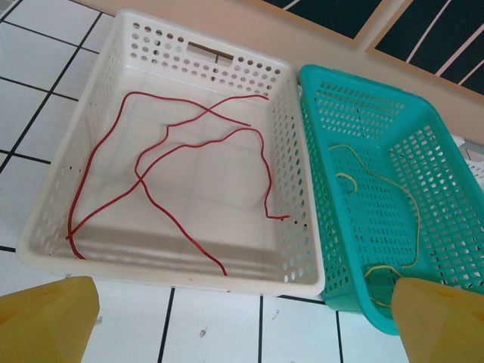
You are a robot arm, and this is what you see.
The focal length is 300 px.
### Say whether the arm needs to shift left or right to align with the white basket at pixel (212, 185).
Left

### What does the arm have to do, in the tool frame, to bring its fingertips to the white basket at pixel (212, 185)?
3.9 centimetres left; 10.2 centimetres down; 27.6 centimetres forward

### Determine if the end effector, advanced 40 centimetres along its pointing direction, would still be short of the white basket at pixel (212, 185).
No

